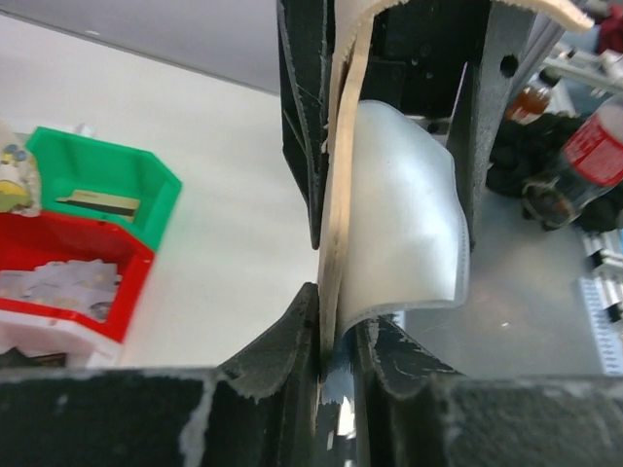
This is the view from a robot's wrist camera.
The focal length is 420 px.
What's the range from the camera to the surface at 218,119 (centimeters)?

74.4 centimeters

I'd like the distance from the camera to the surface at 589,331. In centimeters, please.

65.7 centimeters

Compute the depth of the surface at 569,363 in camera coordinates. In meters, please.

0.614 meters

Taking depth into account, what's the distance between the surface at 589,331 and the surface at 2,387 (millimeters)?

800 millimeters

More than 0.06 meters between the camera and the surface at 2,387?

No

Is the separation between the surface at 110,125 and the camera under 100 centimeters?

Yes

